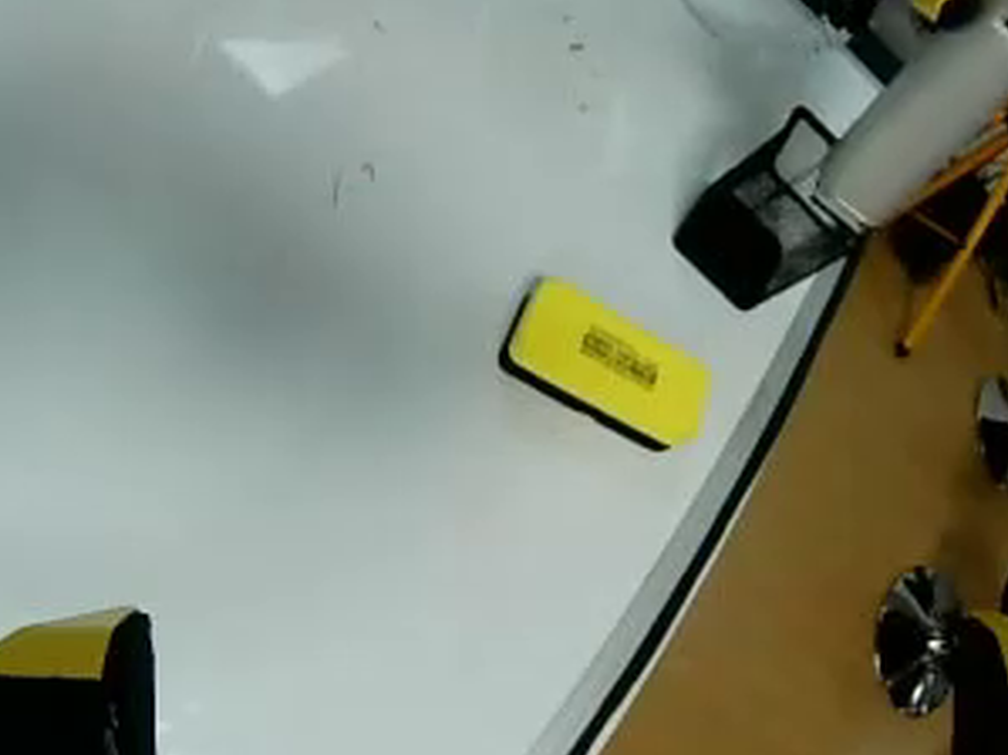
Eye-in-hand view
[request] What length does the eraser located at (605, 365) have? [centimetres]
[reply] 12 cm.
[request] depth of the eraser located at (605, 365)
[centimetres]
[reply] Maybe 36 cm.
